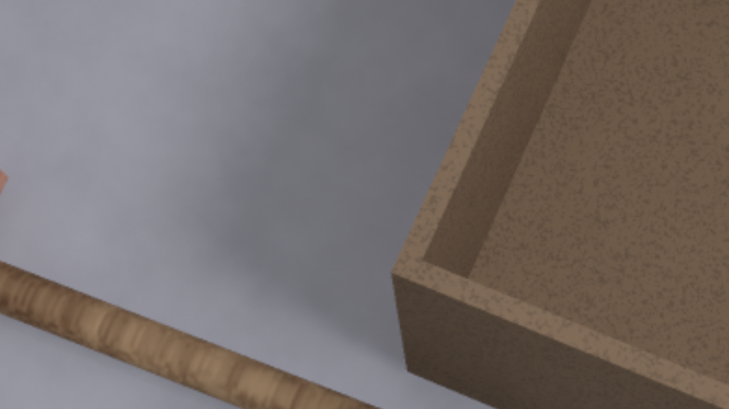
the hammer seen at column 149, row 346 observed depth: 784 mm
the point at column 291, row 391 z distance from camera: 772 mm
the point at column 480, row 21 distance from viewpoint: 859 mm
the point at column 305, row 140 camera distance: 843 mm
distant one of the point at column 556, row 328, the point at column 588, row 212: the point at column 588, row 212
distance from camera to the point at column 566, row 240: 812 mm
the point at column 315, row 158 range from camera: 839 mm
